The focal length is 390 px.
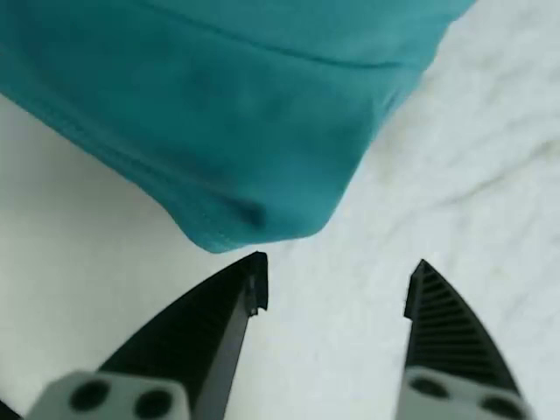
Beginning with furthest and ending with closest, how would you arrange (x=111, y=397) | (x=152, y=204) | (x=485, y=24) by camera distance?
(x=152, y=204) > (x=485, y=24) > (x=111, y=397)

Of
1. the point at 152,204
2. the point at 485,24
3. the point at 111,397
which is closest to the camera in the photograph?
the point at 111,397

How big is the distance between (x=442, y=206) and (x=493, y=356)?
0.242ft

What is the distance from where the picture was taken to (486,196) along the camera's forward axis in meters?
0.146

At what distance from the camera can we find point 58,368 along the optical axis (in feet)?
0.600

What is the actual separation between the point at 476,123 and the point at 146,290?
14.1cm

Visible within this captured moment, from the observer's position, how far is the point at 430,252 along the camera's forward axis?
15.6 centimetres

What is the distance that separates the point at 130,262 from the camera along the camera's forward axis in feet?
0.520

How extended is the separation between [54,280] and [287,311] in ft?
0.317

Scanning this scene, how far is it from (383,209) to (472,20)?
67 millimetres

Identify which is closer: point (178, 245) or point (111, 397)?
point (111, 397)

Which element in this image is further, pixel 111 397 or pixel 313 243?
pixel 313 243

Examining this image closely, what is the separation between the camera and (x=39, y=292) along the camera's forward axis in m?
0.165

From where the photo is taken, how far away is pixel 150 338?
0.305 feet

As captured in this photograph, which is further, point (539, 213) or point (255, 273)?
point (539, 213)

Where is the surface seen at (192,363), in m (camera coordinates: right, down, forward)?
(-0.021, 0.033, 0.086)

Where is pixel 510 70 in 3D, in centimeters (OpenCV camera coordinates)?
(7.2, -4.5, 12.8)

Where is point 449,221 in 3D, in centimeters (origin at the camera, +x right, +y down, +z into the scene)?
(6.1, 0.4, 15.0)

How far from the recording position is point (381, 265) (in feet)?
0.521

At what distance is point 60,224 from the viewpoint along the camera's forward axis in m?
0.151

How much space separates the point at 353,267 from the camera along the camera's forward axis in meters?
0.159

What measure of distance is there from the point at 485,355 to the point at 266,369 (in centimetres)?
11.9
